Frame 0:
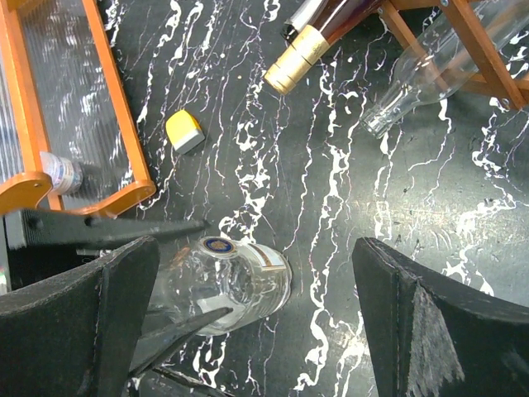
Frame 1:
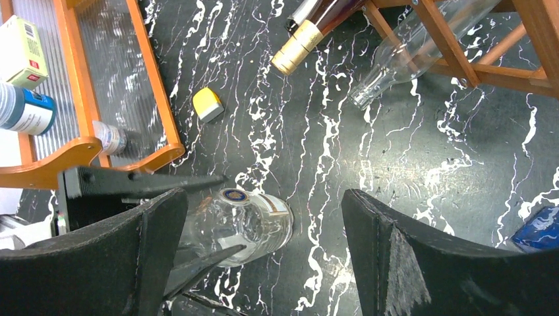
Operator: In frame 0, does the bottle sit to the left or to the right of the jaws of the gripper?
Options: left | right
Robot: right
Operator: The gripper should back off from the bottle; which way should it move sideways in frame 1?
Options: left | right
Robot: left
